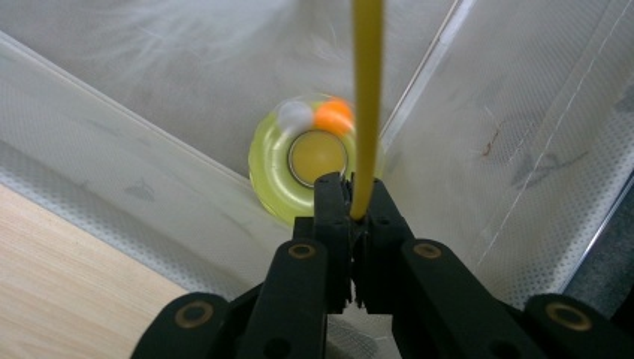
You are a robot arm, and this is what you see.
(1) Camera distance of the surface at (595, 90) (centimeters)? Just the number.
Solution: 9.3
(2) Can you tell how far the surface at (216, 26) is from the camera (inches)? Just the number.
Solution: 9.9
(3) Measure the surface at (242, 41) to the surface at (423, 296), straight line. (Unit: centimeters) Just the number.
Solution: 24.6
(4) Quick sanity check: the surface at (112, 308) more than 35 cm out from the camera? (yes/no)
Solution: no
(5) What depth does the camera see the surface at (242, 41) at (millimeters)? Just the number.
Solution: 254
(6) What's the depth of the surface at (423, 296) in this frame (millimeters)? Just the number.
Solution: 60
